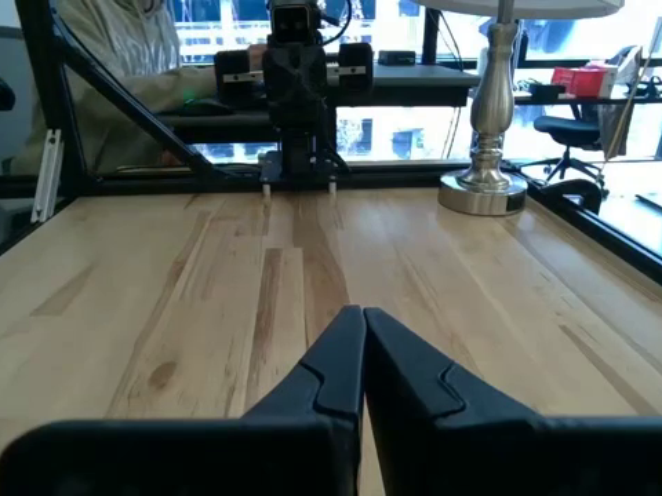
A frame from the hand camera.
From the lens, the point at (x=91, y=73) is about 64.2 cm away.
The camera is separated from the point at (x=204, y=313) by 40.8 cm.
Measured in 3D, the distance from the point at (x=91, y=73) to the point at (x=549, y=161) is 324.5 cm.
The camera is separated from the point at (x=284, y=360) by 34.8 cm.
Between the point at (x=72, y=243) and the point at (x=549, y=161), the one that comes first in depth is the point at (x=72, y=243).
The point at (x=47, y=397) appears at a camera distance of 30.9 cm.
